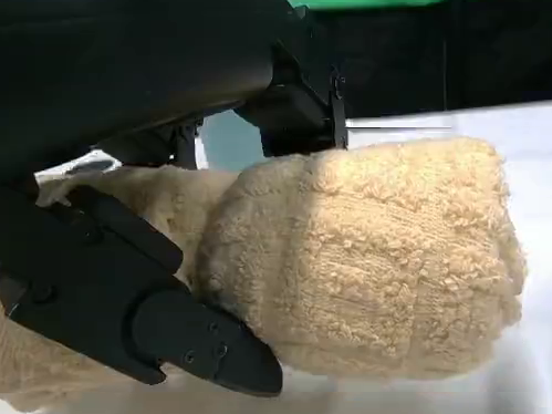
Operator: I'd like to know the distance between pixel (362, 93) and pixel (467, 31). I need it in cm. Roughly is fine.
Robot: about 17 cm
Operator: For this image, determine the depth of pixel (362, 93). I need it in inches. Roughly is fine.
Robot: about 26 in
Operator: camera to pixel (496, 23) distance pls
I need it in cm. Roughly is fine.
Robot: about 58 cm
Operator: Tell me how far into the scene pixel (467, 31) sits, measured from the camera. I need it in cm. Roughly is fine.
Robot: about 59 cm
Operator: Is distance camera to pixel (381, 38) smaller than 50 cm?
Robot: no
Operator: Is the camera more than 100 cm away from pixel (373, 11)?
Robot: no
